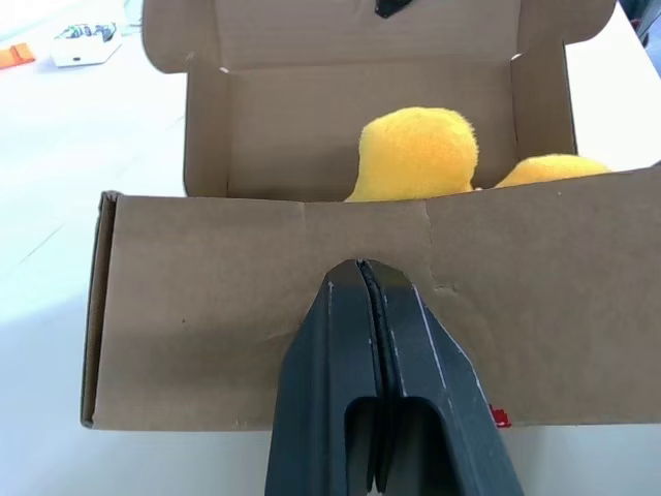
Compare the depth of point (556, 164) and point (517, 413); which is closer to the camera?
Answer: point (517, 413)
Please determine how far apart point (534, 248) and point (171, 344) are. (in mm) No need to be exact.
Answer: 93
How far off is point (536, 272) from point (611, 374) in mm? No need to be exact.
Answer: 29
